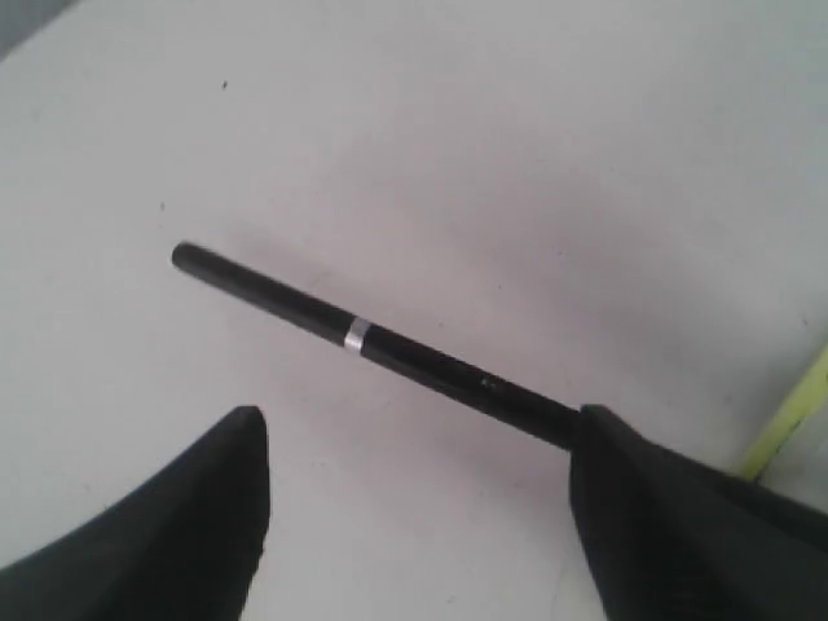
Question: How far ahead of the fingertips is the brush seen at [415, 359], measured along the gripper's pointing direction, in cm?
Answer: 5.1 centimeters

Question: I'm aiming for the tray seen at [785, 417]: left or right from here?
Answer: right

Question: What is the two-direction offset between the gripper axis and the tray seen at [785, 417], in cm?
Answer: right 10.6 centimeters, down 3.0 centimeters

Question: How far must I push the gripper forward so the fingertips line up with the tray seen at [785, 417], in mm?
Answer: 60 millimeters

